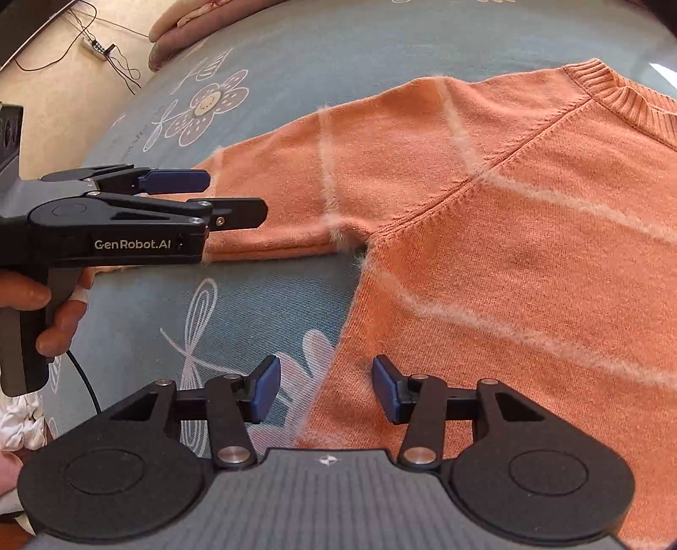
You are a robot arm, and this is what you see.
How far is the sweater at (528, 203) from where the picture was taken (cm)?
~15.3 cm
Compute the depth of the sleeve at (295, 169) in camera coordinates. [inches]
~9.3 in
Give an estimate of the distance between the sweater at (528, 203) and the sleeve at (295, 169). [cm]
~17.1 cm
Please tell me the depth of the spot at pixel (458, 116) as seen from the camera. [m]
~0.195 m
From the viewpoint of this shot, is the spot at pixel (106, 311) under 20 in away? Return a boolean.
true
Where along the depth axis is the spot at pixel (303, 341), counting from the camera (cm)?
~18.7 cm
